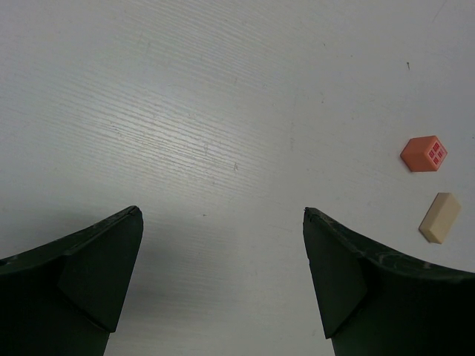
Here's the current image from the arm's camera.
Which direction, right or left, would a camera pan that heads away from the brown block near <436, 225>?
left

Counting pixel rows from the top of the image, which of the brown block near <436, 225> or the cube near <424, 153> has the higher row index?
the brown block

